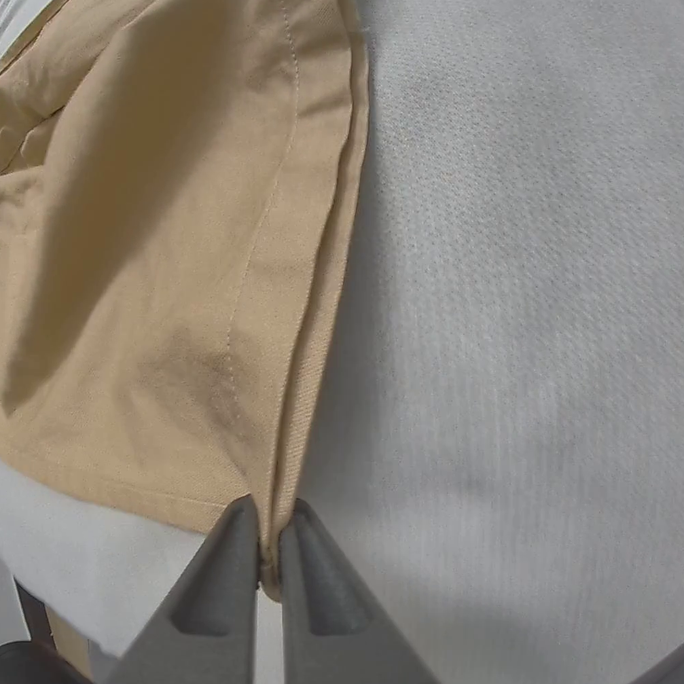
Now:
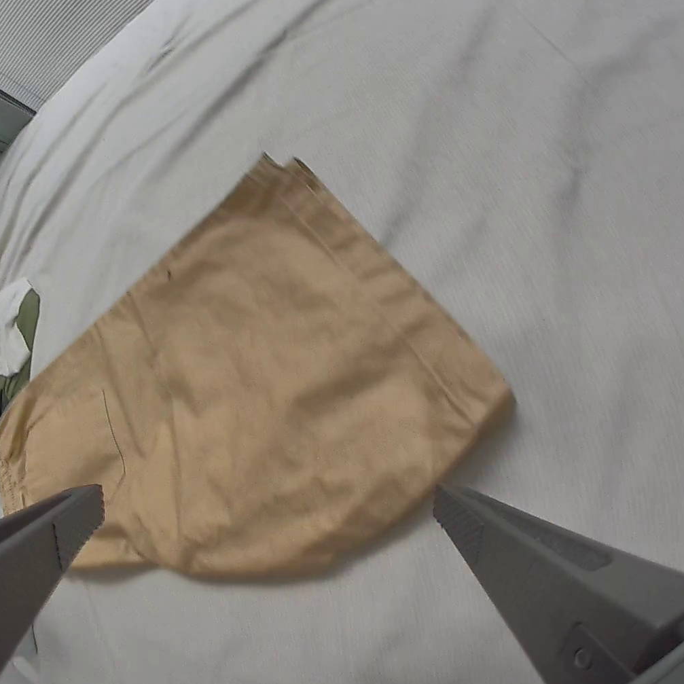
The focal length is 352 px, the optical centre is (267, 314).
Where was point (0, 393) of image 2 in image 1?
out of view
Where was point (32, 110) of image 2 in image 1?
out of view
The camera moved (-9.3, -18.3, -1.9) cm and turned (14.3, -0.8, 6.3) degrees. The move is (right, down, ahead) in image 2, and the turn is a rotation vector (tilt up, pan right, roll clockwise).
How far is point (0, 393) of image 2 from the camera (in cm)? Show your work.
Match in image 1: out of view, so can't triangulate
Estimated depth ≈ 46.3 cm
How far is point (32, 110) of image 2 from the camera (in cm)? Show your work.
Match in image 1: out of view, so can't triangulate
Estimated depth ≈ 99.4 cm
